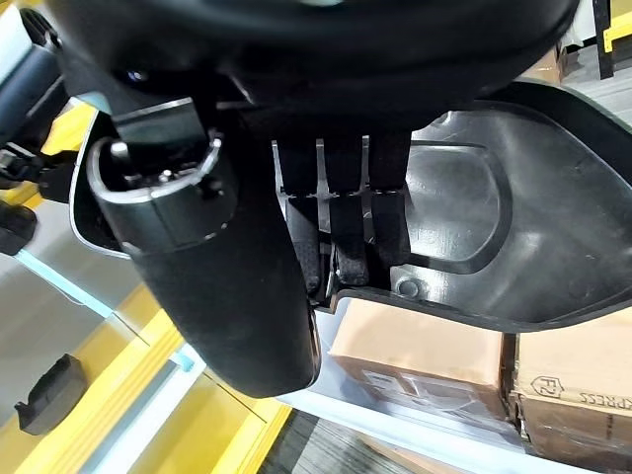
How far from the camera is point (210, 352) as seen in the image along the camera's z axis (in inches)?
3.13

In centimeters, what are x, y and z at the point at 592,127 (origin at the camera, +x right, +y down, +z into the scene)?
(15.3, -6.4, 16.1)

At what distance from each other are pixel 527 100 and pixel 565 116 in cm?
2.2

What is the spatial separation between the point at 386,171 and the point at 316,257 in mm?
43

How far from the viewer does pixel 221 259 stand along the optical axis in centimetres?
6.5

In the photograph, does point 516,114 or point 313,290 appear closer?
point 313,290

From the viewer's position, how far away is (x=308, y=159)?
11.8 centimetres

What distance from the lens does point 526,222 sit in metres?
0.155

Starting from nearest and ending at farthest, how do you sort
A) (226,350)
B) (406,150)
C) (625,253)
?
(226,350)
(406,150)
(625,253)

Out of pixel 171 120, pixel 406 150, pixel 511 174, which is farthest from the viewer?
pixel 511 174

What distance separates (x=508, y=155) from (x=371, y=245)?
4.35 inches

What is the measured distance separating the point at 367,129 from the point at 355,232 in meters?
0.052

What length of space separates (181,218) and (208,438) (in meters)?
0.933

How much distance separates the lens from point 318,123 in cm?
7.1

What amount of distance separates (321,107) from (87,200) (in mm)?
132

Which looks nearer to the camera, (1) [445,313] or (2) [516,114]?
(1) [445,313]

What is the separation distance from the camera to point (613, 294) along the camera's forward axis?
0.128 m

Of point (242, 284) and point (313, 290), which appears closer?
point (242, 284)

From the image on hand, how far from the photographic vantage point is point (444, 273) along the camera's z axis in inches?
5.64

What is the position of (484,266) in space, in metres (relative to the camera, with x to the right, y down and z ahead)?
(0.084, 0.010, 0.146)

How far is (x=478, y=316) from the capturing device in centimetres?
12.6

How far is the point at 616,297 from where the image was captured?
125mm

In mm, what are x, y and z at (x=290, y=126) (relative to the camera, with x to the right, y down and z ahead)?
(-5, -28, 71)
